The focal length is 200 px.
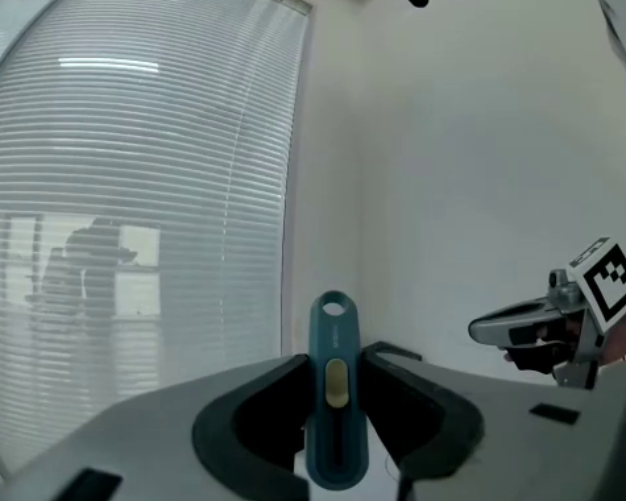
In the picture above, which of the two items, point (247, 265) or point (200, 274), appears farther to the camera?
point (247, 265)

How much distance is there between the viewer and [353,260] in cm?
65.8

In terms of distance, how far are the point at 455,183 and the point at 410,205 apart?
0.465 feet

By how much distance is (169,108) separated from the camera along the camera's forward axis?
0.391 metres

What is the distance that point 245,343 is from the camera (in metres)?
0.472

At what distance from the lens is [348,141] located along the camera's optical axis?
679 mm

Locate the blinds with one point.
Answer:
(103, 214)

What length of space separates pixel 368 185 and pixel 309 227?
0.296m

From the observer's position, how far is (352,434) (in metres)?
0.069

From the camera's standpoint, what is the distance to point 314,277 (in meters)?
0.578

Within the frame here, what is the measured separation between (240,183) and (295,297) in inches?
13.26

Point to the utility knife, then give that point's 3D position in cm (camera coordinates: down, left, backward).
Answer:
[336, 400], at (6.9, -1.0, -7.7)

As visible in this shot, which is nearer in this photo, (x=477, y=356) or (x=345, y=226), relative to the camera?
(x=477, y=356)

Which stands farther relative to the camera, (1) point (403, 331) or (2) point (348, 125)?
(2) point (348, 125)

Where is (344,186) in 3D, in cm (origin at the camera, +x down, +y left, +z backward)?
(-21.8, -10.5, -65.4)

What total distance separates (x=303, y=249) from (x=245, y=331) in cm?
27.0

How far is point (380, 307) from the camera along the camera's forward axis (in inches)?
23.78

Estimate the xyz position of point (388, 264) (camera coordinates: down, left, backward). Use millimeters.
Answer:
(42, -234, -592)

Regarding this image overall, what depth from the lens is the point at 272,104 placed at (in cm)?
54.2
